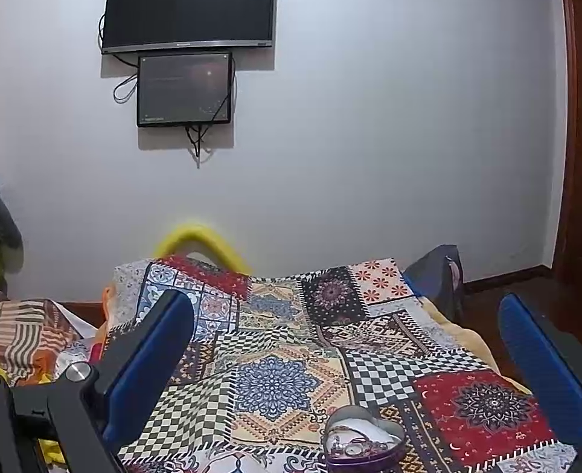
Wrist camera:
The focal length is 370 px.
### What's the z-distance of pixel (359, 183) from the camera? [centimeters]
Its depth is about 165.1 cm.

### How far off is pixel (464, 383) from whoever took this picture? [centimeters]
49.0 cm, roughly.

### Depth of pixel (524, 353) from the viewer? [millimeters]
I'd estimate 85 mm.

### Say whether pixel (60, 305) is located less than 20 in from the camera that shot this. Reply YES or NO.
NO

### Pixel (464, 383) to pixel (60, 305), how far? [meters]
Roughly 1.063 m.

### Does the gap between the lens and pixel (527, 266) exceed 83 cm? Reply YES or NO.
YES

